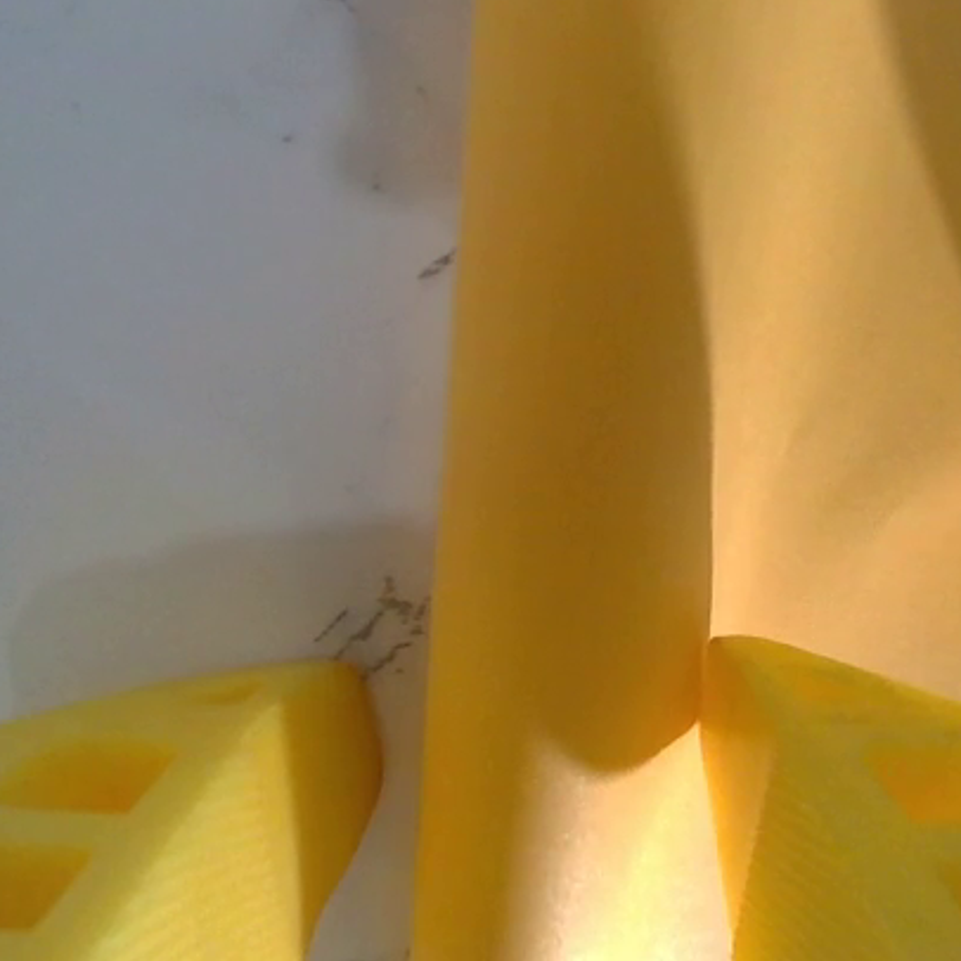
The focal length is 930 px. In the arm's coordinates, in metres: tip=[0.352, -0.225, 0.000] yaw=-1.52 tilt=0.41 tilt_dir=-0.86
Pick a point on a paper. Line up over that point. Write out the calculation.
Paper: at (848, 114)
Where the gripper would land: (515, 682)
Offset right in the image ≈ 0.030 m
Offset up in the image ≈ 0.057 m
Image right, in the arm's axes = (cos(yaw), sin(yaw)) = (cos(-1.52), sin(-1.52)) = (0.051, -0.999)
Image up, in the arm's axes = (-sin(yaw), cos(yaw)) = (0.999, 0.051)
Move = offset right × image right + offset up × image up = 0.030 × (0.051, -0.999) + 0.057 × (0.999, 0.051) = (0.058, -0.027) m
Goal = tip + move = (0.352, -0.225) + (0.058, -0.027) = (0.410, -0.252) m
Length of the move = √(0.058² + (-0.027)²) = 0.064 m
Already lined up (within 0.02 m)? 0.064 ≥ 0.02, so no
